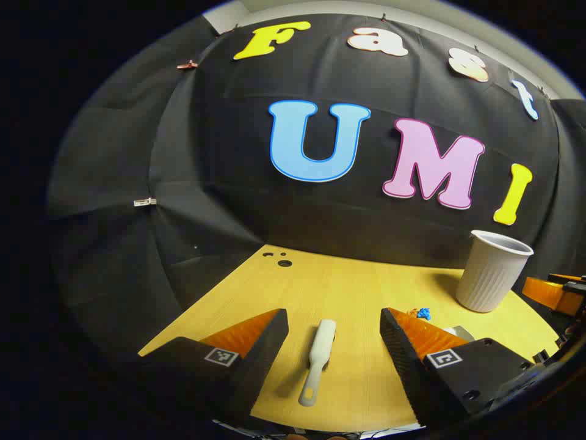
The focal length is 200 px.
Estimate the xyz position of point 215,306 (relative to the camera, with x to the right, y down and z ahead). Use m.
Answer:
(-0.232, 0.268, 0.473)

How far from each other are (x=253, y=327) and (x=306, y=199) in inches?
25.87

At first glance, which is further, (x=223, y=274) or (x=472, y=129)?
(x=223, y=274)

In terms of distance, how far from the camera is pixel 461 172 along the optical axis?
1.530ft

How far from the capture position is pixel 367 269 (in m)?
0.715

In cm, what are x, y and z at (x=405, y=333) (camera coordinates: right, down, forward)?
(6.7, 8.4, 8.9)

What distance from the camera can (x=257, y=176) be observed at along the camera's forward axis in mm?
760

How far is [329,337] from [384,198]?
1.794 feet

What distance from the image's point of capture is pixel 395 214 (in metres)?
0.647

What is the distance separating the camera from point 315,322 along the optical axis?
0.427 meters

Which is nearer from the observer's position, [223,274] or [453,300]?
[453,300]

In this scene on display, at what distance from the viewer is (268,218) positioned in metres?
0.837

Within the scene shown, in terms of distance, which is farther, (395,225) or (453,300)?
(395,225)

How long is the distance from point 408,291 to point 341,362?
379mm

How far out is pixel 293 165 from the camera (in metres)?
0.688

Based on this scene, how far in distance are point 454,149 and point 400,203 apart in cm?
31.1

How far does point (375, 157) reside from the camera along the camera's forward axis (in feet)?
1.941

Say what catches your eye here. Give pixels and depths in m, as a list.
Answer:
- worktop (338, 287): 0.589 m
